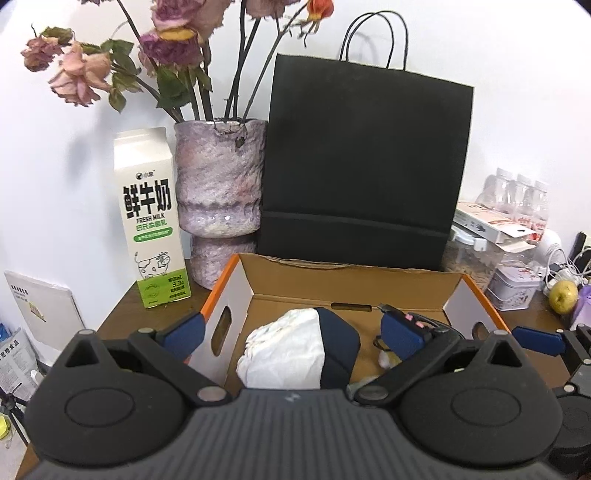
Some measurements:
In the comparison between the surface at column 108, row 74 and the surface at column 386, row 228, the closer to the camera is the surface at column 108, row 74.
The surface at column 395, row 91 and the surface at column 299, row 134 sit about 5.1 in from each other.
The distance of the surface at column 386, row 228 from the surface at column 407, row 155 is about 3.8 in.
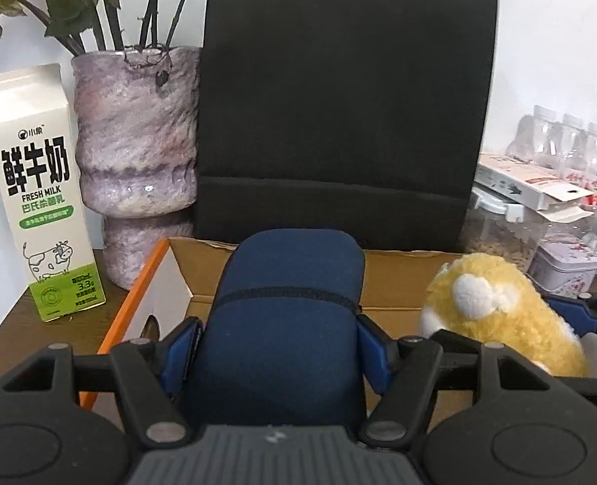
In the comparison between the surface at column 376, row 340 and the surface at column 188, row 169, the closer to the camera is the surface at column 376, row 340.
The surface at column 134, row 114 and the surface at column 188, row 169 sit about 2.9 in from each other.
The distance of the surface at column 360, row 30 from the surface at column 80, row 150 is about 10.1 in.
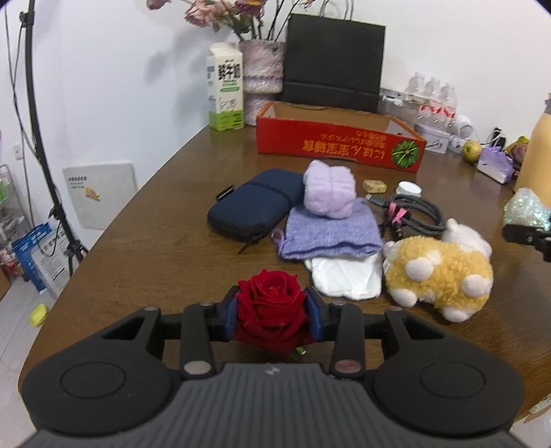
In the comparison between the surface at column 101, row 111 and the surface at column 370, row 23, the closer to the camera is the surface at column 370, row 23.
The surface at column 212, row 193 and the surface at column 101, row 111 sit about 30.5 in from each other.
The distance of the surface at column 370, row 23 from the surface at column 106, row 78 is about 33.5 in.
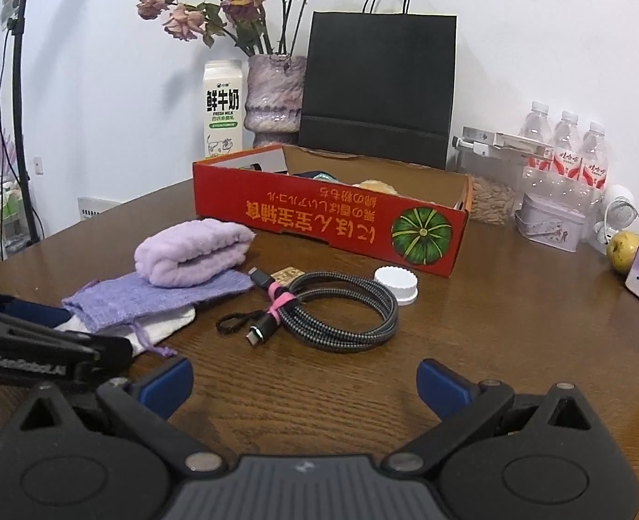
In the comparison between the surface at column 372, row 448 and the surface at column 307, row 180, the closer to the camera is the surface at column 372, row 448.
The surface at column 415, row 38 and the surface at column 372, row 448 sit about 21.1 in from each other.
The distance of the surface at column 55, row 253 from the surface at column 581, row 279 is about 25.7 in.
